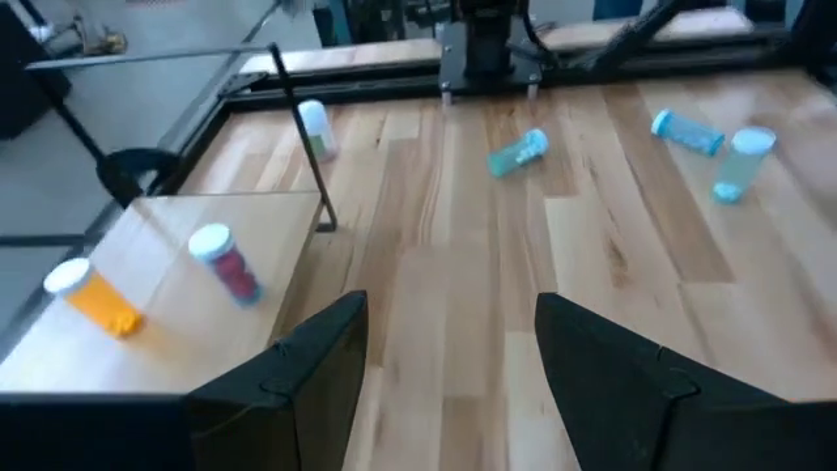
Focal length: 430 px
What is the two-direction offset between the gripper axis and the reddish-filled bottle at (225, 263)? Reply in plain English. The in-plane displacement from the gripper axis to the reddish-filled bottle at (225, 263) amounts to 14.1 centimeters to the left and 5.6 centimeters down.
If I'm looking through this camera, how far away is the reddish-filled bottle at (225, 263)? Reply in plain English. From where the picture was taken, the reddish-filled bottle at (225, 263) is about 28.1 centimeters away.
